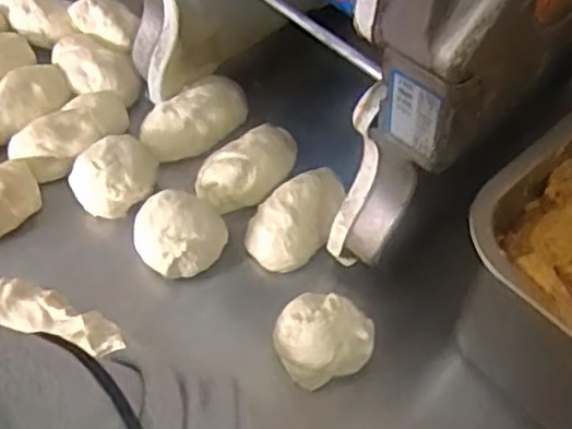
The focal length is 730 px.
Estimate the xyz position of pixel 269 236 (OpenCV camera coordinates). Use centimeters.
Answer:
(-1.3, 1.7, 55.9)

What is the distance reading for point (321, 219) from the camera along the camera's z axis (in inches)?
22.86

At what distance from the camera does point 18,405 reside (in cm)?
25.9

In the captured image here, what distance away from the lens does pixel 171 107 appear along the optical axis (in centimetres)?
62.8

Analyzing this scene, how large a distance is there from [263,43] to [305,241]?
0.741 ft

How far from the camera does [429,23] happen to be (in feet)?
1.141

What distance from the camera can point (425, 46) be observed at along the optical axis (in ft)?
1.168

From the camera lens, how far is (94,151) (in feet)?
1.908

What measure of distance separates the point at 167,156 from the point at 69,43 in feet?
0.497

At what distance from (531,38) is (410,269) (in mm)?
260

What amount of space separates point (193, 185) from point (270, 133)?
79mm

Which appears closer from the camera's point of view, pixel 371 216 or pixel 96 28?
pixel 371 216

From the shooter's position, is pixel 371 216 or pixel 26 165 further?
pixel 26 165

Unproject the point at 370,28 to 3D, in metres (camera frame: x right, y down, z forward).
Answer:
(0.043, -0.095, 0.374)

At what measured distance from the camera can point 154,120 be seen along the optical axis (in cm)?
62.9

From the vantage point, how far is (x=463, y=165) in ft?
1.939

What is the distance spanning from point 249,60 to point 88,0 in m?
0.157

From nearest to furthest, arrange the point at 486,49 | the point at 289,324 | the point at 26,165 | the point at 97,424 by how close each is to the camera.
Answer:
the point at 97,424 → the point at 486,49 → the point at 289,324 → the point at 26,165

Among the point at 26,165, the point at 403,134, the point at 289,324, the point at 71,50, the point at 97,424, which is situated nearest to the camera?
the point at 97,424

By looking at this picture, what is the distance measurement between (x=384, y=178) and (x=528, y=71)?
4.70 inches

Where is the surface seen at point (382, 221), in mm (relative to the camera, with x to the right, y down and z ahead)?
(68, 5, 514)

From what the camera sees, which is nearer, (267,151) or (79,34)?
(267,151)

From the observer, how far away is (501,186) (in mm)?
444
